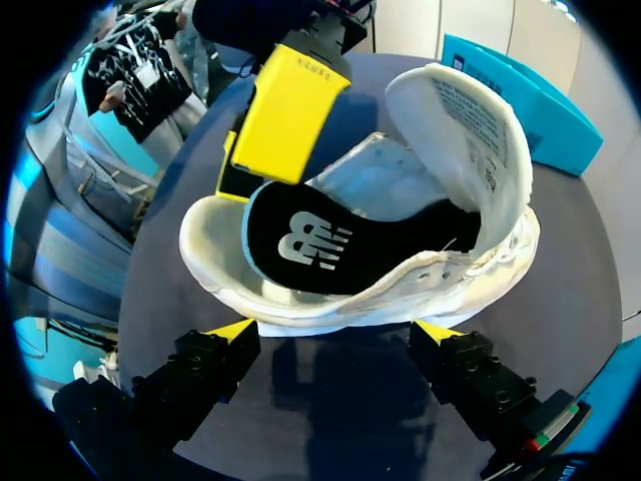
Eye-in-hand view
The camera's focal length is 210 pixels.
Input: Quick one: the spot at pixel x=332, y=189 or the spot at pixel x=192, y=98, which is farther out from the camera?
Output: spot at pixel x=192, y=98
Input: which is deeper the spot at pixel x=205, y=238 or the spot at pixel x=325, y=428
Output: spot at pixel x=325, y=428
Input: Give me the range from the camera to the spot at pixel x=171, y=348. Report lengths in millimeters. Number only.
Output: 170
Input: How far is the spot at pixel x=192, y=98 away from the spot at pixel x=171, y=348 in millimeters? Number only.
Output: 1031
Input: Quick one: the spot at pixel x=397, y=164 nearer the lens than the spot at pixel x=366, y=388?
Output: Yep
